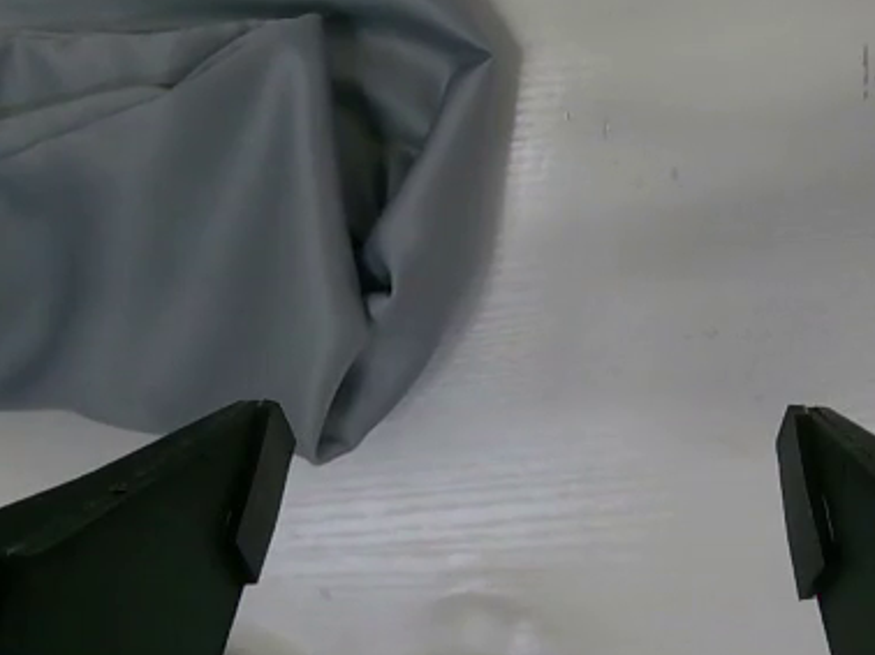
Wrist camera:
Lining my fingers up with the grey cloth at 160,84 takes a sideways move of 4.0 inches to the left.
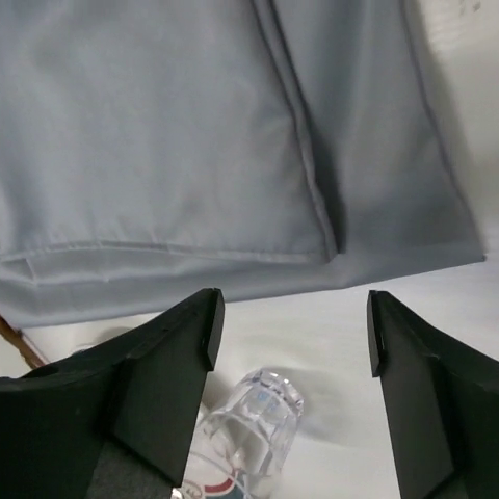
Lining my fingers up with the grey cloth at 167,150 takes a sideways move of 2.6 inches to the left.
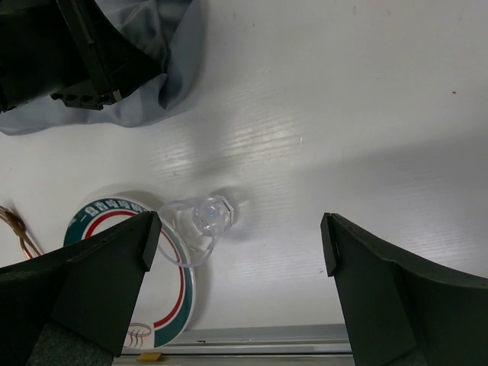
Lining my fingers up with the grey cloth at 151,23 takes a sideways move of 3.8 inches to the left.
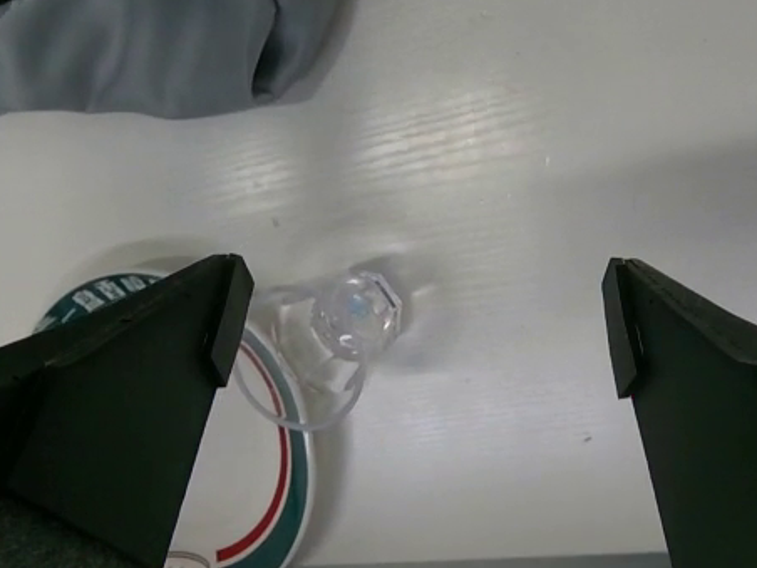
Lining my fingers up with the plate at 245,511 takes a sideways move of 4.4 inches to the left.
